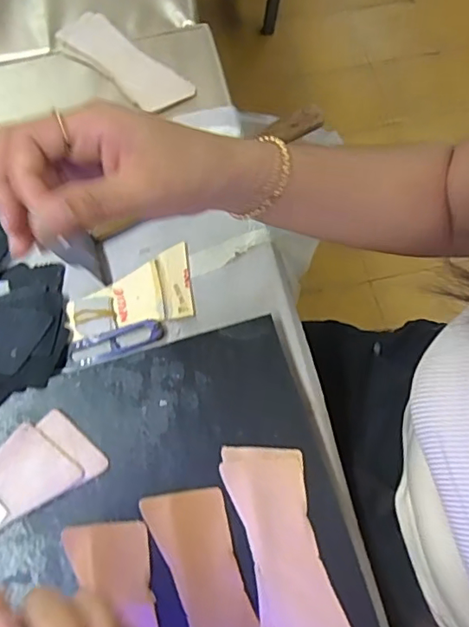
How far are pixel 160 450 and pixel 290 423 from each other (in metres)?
0.095

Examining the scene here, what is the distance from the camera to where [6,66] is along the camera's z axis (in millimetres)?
499

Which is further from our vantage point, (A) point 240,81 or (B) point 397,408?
(A) point 240,81

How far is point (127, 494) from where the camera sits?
0.380 metres

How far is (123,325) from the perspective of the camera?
1.425 feet

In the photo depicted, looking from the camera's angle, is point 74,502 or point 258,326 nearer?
point 74,502

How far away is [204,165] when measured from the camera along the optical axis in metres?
0.269

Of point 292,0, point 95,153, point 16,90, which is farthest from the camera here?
point 292,0

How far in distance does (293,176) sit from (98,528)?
261 millimetres

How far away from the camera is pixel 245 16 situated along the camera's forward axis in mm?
1387

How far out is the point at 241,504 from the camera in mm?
381

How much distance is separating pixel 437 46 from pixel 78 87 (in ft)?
4.215

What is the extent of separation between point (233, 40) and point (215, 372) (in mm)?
1268

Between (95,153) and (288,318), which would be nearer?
(95,153)

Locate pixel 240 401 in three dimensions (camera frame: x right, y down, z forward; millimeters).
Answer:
(4, 63, 406)

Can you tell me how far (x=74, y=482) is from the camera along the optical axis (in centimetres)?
37.7

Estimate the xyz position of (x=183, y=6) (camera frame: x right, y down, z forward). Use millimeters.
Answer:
(-53, -322, 544)

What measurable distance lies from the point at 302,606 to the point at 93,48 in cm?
49.6

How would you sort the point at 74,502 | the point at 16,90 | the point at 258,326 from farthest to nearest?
1. the point at 16,90
2. the point at 258,326
3. the point at 74,502

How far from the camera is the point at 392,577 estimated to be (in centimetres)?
41.4

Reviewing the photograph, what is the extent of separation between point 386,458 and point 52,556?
252 millimetres

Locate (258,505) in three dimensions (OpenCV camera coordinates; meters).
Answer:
(0.015, 0.128, 0.382)

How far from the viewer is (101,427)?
39.1 cm
